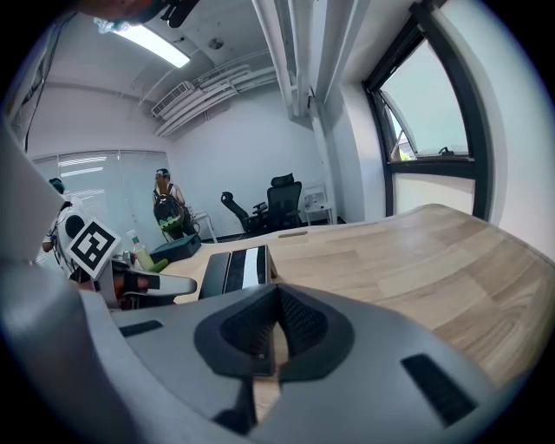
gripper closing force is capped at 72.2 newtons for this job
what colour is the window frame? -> the window frame is black.
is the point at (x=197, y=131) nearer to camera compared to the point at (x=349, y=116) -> No
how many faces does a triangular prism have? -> five faces
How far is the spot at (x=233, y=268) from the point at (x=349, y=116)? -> 4.7 ft
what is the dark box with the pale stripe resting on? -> the wooden table
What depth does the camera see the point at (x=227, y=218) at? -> 8.7 ft
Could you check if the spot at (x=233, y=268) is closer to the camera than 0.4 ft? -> No
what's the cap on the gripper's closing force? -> 72.2 newtons
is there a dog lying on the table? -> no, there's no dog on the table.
